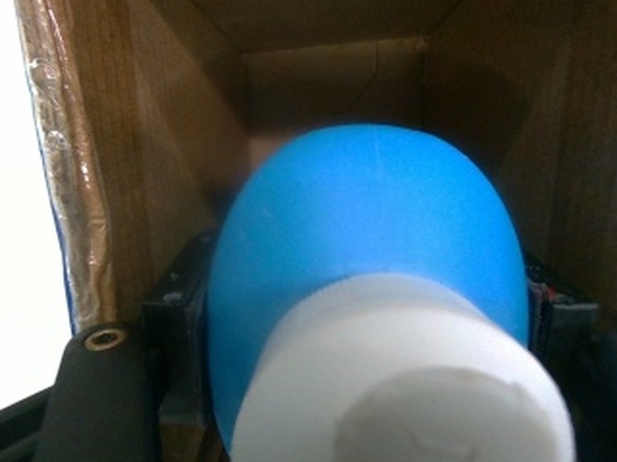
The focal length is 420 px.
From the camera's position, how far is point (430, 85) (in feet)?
0.66

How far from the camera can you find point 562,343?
0.235 feet

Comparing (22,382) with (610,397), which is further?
(22,382)

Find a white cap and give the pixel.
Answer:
(400, 384)

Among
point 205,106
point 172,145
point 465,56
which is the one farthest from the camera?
point 465,56

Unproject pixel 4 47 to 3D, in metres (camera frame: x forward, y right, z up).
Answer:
(0.240, -0.176, 0.107)

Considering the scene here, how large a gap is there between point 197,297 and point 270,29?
0.456 ft

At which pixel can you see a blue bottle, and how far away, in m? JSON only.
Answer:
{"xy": [361, 260], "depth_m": 0.067}

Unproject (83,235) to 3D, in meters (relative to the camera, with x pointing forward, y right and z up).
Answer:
(0.074, -0.040, -0.001)

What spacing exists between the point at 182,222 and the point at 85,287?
3.4 cm

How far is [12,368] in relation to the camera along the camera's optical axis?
0.28m

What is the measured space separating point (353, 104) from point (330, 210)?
16.3cm

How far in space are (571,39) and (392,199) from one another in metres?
0.06

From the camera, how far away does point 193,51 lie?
132 millimetres

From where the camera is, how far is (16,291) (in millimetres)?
270

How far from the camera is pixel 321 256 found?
68 millimetres

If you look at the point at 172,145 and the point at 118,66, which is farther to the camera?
the point at 172,145

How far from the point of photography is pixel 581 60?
0.291 feet

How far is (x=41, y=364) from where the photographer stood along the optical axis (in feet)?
0.92
